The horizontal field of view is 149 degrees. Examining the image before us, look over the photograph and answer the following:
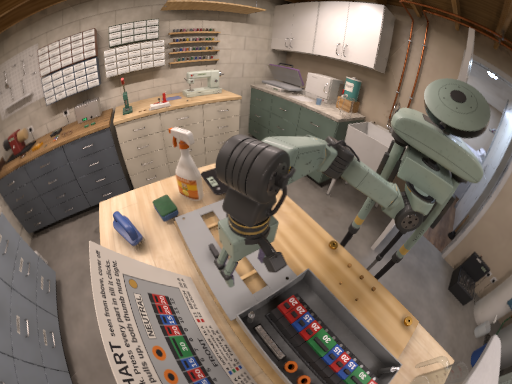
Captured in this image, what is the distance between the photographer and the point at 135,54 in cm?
135.8

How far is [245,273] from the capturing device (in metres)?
0.497

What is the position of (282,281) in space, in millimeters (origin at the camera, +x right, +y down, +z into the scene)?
(69, 232, 470)

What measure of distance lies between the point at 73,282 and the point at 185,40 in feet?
8.818

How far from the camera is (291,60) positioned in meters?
2.481

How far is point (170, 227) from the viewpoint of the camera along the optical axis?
0.606 metres

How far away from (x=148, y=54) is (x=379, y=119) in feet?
8.702

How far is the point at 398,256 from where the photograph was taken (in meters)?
0.729

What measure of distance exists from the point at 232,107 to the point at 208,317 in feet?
6.471

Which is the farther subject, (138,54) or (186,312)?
(138,54)

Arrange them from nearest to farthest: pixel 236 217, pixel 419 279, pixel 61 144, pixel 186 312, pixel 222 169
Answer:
pixel 222 169 → pixel 236 217 → pixel 186 312 → pixel 61 144 → pixel 419 279

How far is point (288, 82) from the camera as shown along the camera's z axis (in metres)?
2.363

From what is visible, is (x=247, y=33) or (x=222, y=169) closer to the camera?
(x=222, y=169)

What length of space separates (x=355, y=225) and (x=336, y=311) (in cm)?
55.4

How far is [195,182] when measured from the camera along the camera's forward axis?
2.135 ft

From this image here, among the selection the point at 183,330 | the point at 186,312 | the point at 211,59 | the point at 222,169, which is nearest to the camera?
the point at 222,169

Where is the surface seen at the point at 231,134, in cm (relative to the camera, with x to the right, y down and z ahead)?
(-27.9, -65.5, 215.9)

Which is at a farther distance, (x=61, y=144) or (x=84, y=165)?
(x=84, y=165)

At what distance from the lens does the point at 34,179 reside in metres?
0.980

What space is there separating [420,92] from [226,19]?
91.70 inches

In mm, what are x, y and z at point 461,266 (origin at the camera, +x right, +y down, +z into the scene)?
(2242, 813, 1171)

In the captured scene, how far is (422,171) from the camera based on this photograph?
0.463m

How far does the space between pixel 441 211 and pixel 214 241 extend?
852 millimetres
